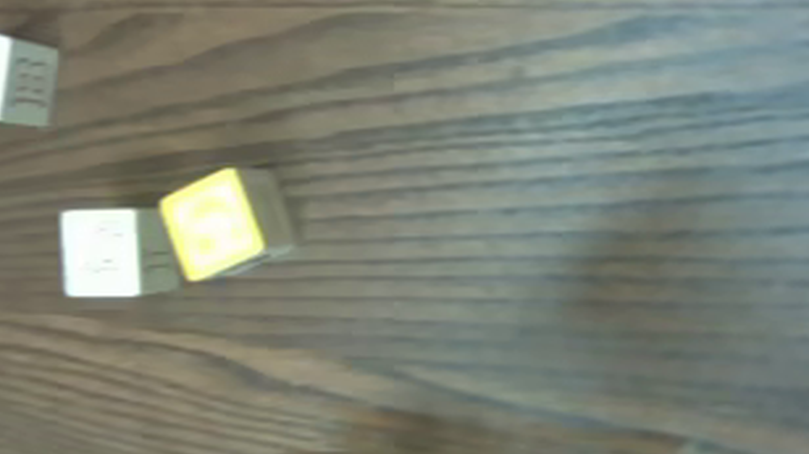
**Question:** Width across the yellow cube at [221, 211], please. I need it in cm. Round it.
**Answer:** It measures about 4 cm.

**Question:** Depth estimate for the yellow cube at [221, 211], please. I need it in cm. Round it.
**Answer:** Close to 28 cm.

